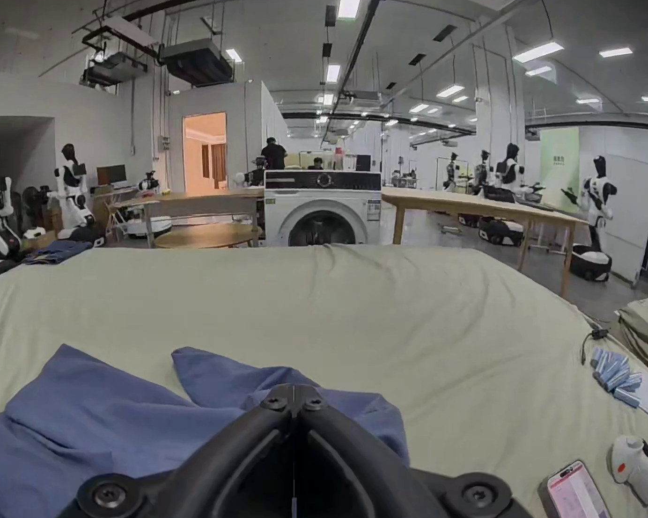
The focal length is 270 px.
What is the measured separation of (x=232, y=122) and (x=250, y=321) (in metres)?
6.34

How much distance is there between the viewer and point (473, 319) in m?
0.47

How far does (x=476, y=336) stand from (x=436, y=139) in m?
8.10

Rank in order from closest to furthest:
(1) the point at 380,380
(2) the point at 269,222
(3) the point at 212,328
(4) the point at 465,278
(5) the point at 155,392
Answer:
(5) the point at 155,392 < (1) the point at 380,380 < (3) the point at 212,328 < (4) the point at 465,278 < (2) the point at 269,222

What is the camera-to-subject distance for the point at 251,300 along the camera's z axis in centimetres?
53.3

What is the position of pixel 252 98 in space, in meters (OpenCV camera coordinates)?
(-1.580, -3.811, 5.384)

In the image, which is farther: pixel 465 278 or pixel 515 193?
pixel 515 193

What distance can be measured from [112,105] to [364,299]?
22.290ft

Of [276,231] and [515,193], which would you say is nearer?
[276,231]

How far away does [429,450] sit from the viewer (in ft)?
0.73

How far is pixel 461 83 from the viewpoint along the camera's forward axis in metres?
5.93

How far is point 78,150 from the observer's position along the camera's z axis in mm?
3287

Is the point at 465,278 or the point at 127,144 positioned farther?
the point at 127,144

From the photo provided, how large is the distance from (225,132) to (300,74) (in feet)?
12.15

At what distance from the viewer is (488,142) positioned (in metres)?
5.23

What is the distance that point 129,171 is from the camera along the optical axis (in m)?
4.77

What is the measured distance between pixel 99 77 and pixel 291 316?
21.875 feet

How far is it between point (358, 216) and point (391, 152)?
6.93 m

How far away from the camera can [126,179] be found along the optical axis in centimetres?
449.4

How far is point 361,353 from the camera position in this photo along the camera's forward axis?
0.38 meters

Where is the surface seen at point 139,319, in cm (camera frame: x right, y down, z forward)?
(-35.6, 11.7, 42.5)

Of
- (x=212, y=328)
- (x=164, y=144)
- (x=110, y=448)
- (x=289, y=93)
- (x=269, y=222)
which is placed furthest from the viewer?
(x=289, y=93)

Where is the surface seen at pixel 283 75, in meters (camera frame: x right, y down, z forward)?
(-1.110, -5.921, 7.199)
